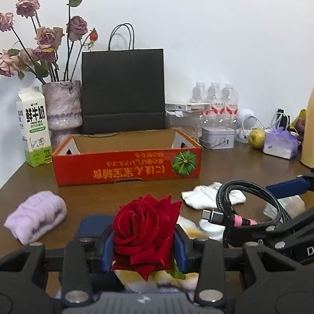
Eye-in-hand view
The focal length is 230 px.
the surface at (276, 280) / the milk carton near (33, 127) distance (meters): 0.661
distance the surface at (105, 176) to the surface at (7, 231) (meters): 0.235
farther target (the surface at (304, 151), the surface at (76, 27)): surface at (304, 151)
farther target (the milk carton near (33, 127), the surface at (310, 177)): milk carton near (33, 127)
